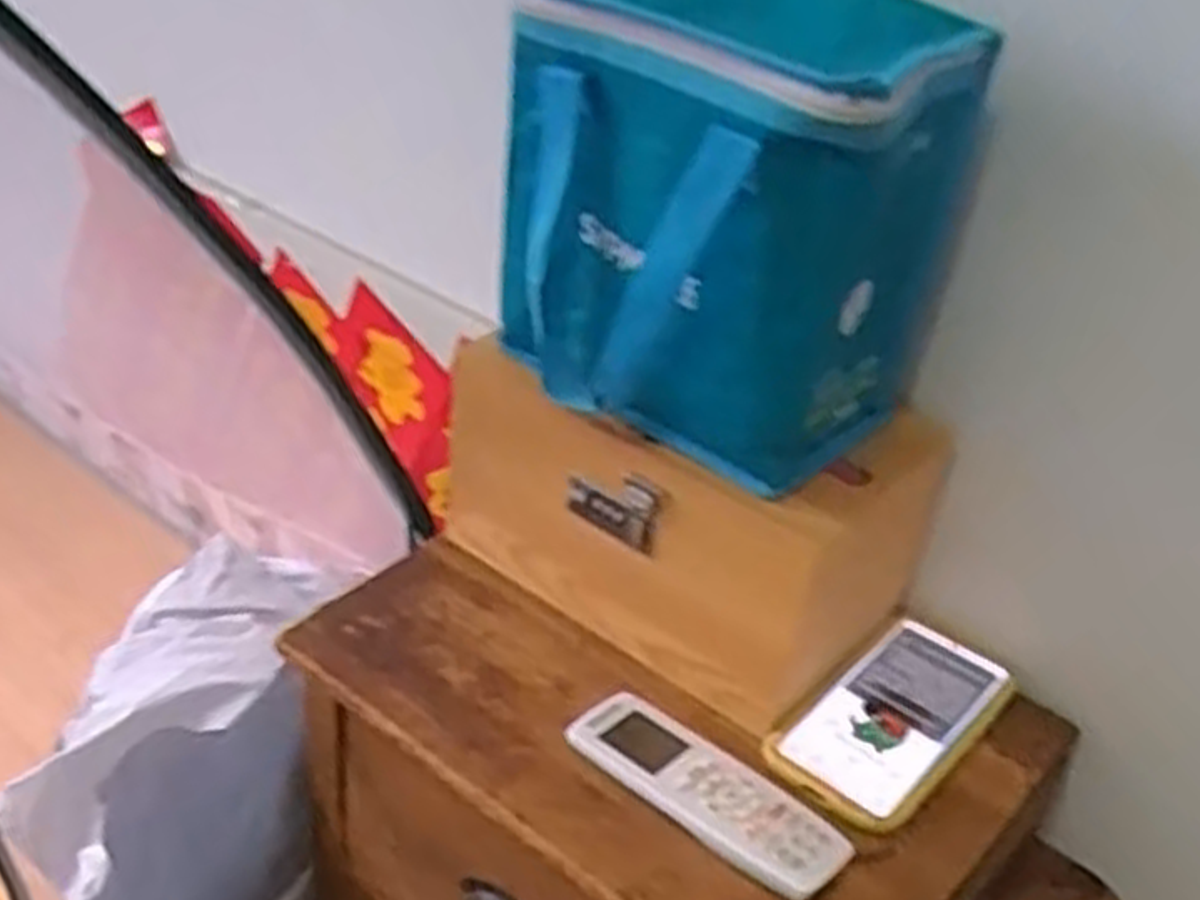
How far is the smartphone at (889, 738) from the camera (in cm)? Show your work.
Edges: (962, 644), (824, 805)
Real size parallel to the image plane ~ 12.4 cm
Size in the image = sqrt((962 - 824)**2 + (805 - 644)**2) = 212 px
Focal length ~ 1260 px
Distance = focal length * real size / size in the image = 1260 * 12.4 / 212 = 73.7 cm
